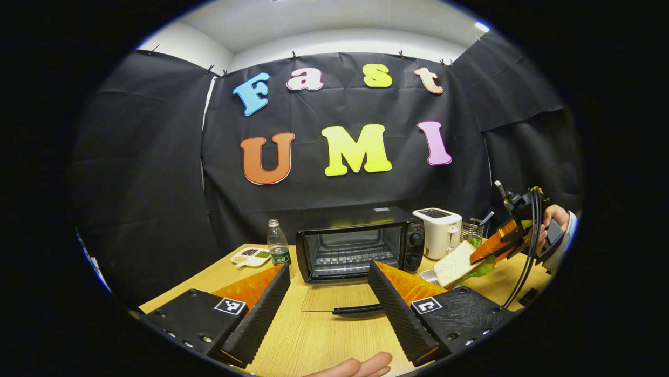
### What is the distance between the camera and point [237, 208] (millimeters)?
Around 824mm

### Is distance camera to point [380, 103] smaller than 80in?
Yes

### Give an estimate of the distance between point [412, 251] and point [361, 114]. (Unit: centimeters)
Around 81.7cm

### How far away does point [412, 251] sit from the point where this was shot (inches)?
Around 14.7in

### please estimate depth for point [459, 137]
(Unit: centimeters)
Around 77.4cm

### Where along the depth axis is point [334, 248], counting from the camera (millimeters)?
Around 571mm

